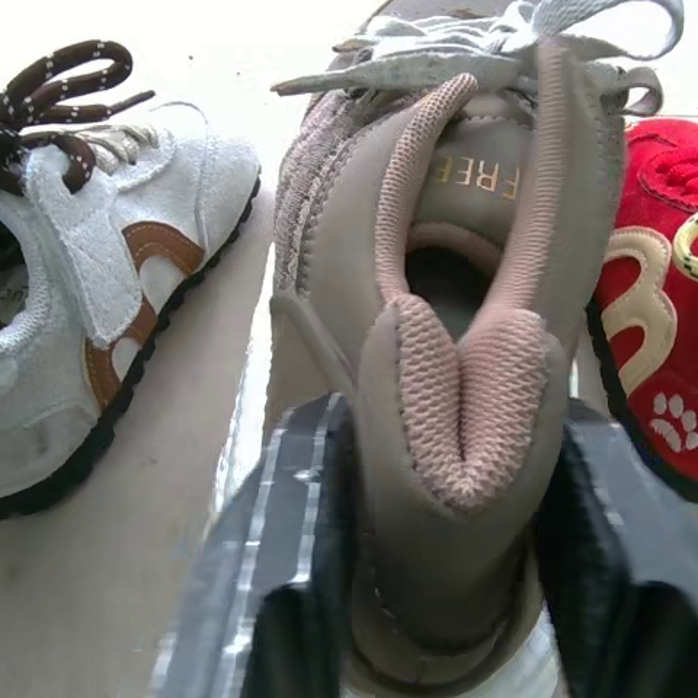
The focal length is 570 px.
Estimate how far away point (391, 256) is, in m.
0.084
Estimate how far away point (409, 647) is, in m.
0.080
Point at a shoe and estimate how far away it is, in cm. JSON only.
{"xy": [60, 243], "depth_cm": 13.4}
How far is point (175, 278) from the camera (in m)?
0.187
